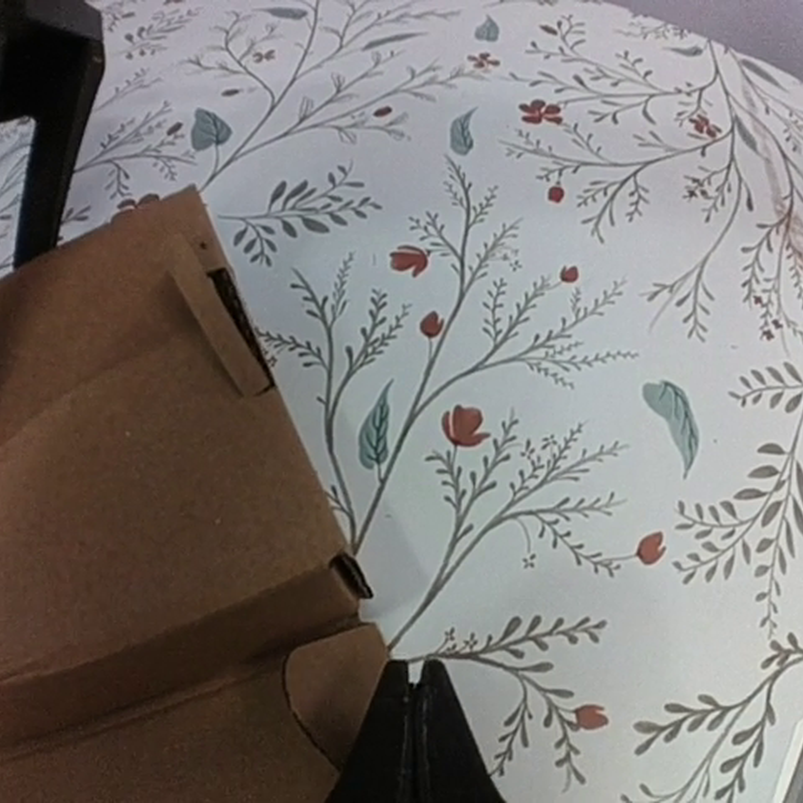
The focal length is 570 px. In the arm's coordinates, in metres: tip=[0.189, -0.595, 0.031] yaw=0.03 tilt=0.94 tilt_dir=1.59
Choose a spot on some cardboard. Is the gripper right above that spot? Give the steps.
Cardboard: pixel (138, 542)
Going straight down, the gripper lands at: (415, 687)
Error right in the image ≈ -0.042 m
Error up in the image ≈ 0.019 m
Image right, in the arm's axes = (cos(yaw), sin(yaw)) = (cos(0.03), sin(0.03)) = (1.000, 0.030)
Image up, in the arm's axes = (-sin(yaw), cos(yaw)) = (-0.030, 1.000)
Move = error right × image right + error up × image up = -0.042 × (1.000, 0.030) + 0.019 × (-0.030, 1.000) = (-0.043, 0.018) m
Goal = tip + move = (0.189, -0.595) + (-0.043, 0.018) = (0.146, -0.577) m
Length of the move = √((-0.043)² + 0.018²) = 0.047 m
Lined up (within 0.02 m)? 0.047 ≥ 0.02, so no
